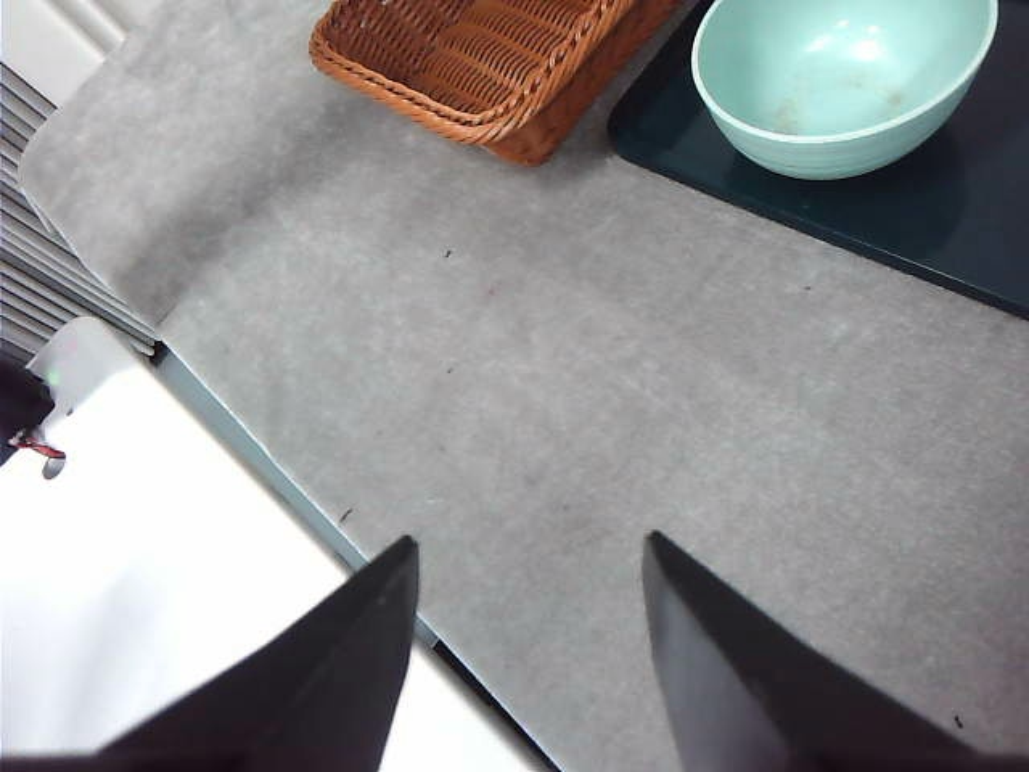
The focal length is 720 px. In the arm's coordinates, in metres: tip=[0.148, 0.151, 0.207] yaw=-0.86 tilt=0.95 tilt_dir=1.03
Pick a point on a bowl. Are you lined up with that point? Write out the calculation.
Bowl: at (841, 79)
Spot straight below the gripper: (726, 690)
Offset right in the image ≈ 0.094 m
Offset up in the image ≈ 0.278 m
Image right, in the arm's axes = (cos(yaw), sin(yaw)) = (cos(-0.86), sin(-0.86)) = (0.652, -0.758)
Image up, in the arm's axes = (-sin(yaw), cos(yaw)) = (0.758, 0.652)
Move = offset right × image right + offset up × image up = 0.094 × (0.652, -0.758) + 0.278 × (0.758, 0.652) = (0.272, 0.110) m
Target = tip + move = (0.148, 0.151) + (0.272, 0.110) = (0.420, 0.261) m
Length of the move = √(0.272² + 0.110²) = 0.293 m
Lined up (within 0.02 m)? 0.293 ≥ 0.02, so no
